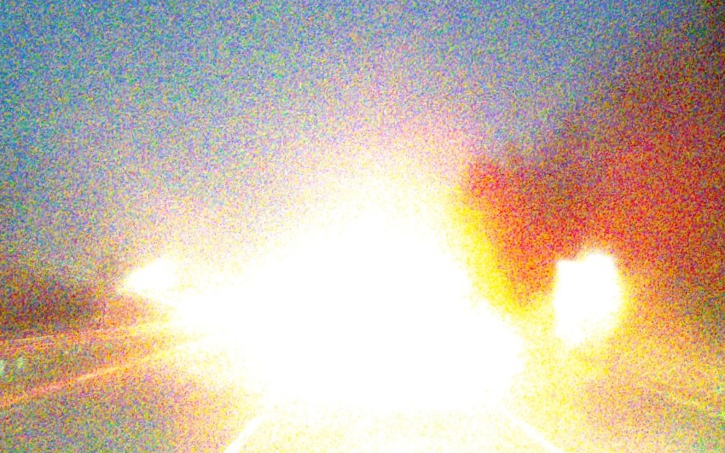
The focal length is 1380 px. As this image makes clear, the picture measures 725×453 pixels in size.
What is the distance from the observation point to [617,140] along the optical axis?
39.7 metres

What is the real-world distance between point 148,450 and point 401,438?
125 inches

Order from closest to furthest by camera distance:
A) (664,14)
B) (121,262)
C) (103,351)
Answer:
(103,351) → (121,262) → (664,14)

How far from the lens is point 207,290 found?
54173 millimetres

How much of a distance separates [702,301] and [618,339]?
3657 mm

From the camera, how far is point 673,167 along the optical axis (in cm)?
3903

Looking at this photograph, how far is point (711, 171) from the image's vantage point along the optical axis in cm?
3646

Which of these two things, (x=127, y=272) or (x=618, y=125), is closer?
(x=127, y=272)

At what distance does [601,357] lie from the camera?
39.6 m

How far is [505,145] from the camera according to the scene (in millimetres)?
40090

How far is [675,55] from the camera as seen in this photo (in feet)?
118

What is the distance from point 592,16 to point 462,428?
24912mm

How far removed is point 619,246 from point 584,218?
1265mm

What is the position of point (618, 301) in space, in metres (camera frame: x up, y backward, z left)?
(-2.08, -39.66, -7.46)

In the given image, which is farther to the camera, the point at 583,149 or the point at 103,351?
the point at 583,149

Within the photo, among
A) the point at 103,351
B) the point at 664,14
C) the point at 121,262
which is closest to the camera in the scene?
the point at 103,351

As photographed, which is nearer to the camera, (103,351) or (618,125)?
(103,351)

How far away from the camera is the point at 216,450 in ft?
46.4

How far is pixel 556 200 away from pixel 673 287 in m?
4.21

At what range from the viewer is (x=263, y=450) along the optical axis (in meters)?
14.2

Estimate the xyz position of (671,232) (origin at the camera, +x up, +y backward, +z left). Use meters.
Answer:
(-0.15, -39.36, -8.92)

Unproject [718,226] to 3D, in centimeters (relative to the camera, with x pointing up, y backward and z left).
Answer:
(0, -3695, -965)

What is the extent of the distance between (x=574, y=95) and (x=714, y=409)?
2068cm
